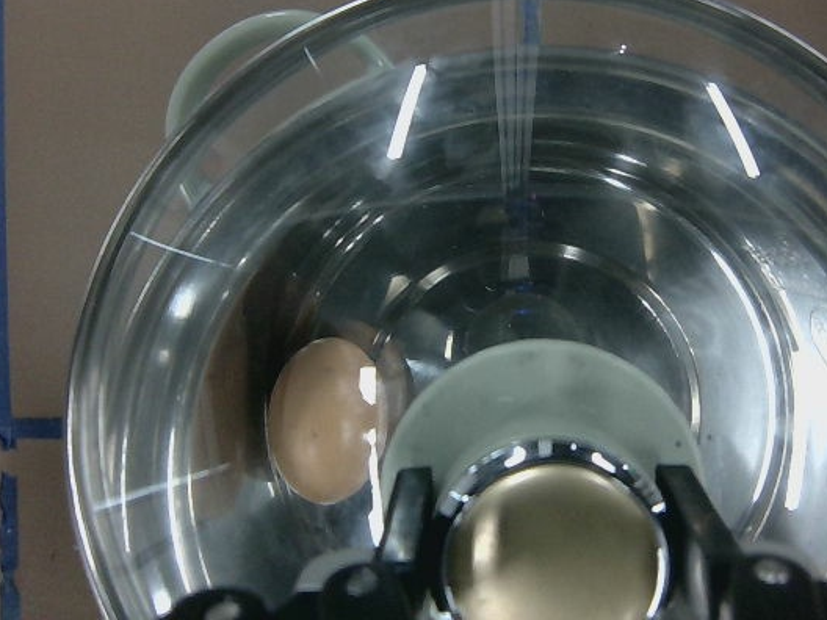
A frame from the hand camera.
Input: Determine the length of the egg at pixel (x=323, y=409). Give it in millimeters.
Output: around 58 mm
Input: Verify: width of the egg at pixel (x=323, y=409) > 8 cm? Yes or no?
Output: no
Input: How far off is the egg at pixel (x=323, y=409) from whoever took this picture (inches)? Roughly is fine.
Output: Its depth is about 10 in.
